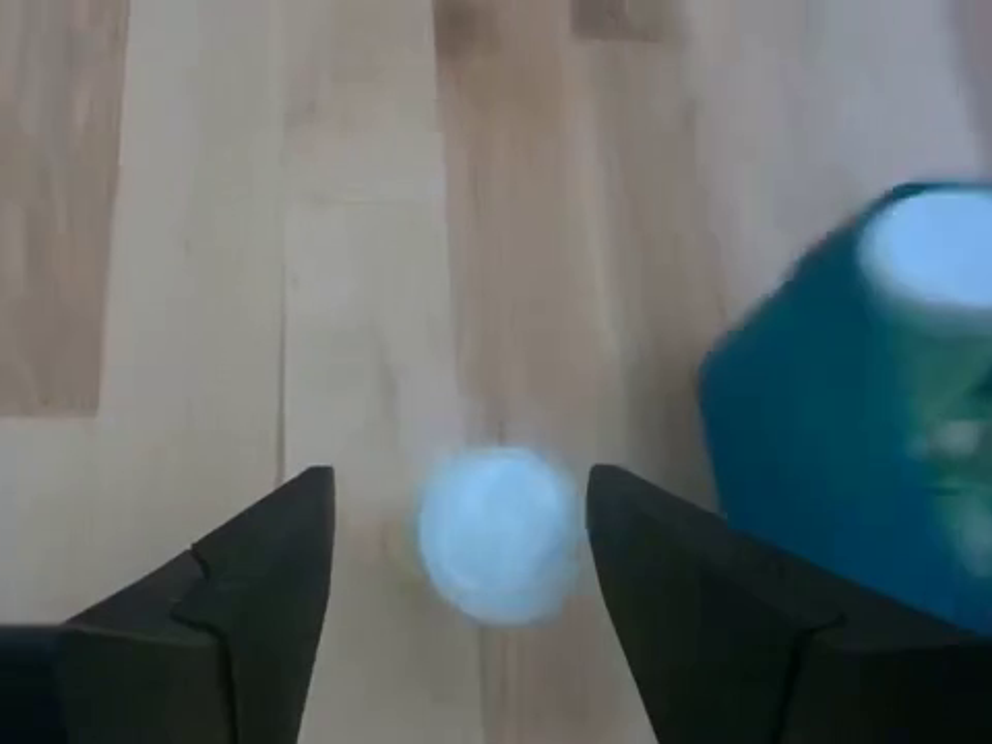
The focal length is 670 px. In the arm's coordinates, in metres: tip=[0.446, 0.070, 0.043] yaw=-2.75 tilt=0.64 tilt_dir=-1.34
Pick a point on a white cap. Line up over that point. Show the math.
White cap: pixel (501, 530)
Where the gripper would land: (467, 490)
Gap right in the picture ≈ 0.004 m
Gap up in the picture ≈ -0.007 m
Picture right, in the arm's axes = (cos(yaw), sin(yaw)) = (cos(-2.75), sin(-2.75)) = (-0.924, -0.382)
Picture up, in the arm's axes = (-sin(yaw), cos(yaw)) = (0.382, -0.924)
Move = gap right × picture right + gap up × picture up = 0.004 × (-0.924, -0.382) + (-0.007) × (0.382, -0.924) = (-0.006, 0.005) m
Target = tip + move = (0.446, 0.070) + (-0.006, 0.005) = (0.440, 0.075) m
Distance to move = √((-0.006)² + 0.005²) = 0.008 m
Lined up to begin with (within 0.02 m)? 0.008 < 0.02, so yes
